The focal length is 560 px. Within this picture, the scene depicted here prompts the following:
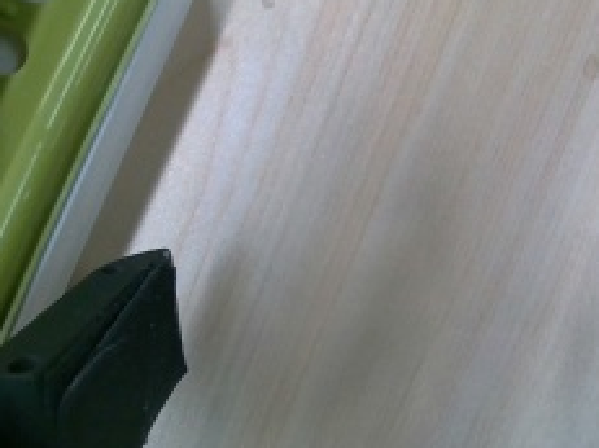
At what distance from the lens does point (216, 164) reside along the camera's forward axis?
0.441 feet

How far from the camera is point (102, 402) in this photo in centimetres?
7.2

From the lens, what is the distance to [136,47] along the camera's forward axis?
105mm

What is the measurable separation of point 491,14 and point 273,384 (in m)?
0.107

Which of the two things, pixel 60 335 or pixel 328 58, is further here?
pixel 328 58

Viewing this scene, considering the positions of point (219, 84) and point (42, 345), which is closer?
point (42, 345)

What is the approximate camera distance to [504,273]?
0.447 feet

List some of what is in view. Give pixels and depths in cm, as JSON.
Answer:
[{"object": "green slotted dish", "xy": [86, 112], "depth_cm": 10.2}]

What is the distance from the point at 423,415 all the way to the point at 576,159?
0.076m

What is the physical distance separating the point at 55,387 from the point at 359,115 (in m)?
0.095

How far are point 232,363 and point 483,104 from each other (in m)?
0.088

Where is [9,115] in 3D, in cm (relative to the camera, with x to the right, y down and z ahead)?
(-6.0, -2.3, 12.4)

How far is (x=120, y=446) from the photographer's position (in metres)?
0.076

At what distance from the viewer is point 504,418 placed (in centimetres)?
13.5

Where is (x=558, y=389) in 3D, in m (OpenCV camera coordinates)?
(0.066, 0.042, 0.135)

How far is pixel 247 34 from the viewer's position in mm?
136

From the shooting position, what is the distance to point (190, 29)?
0.136m
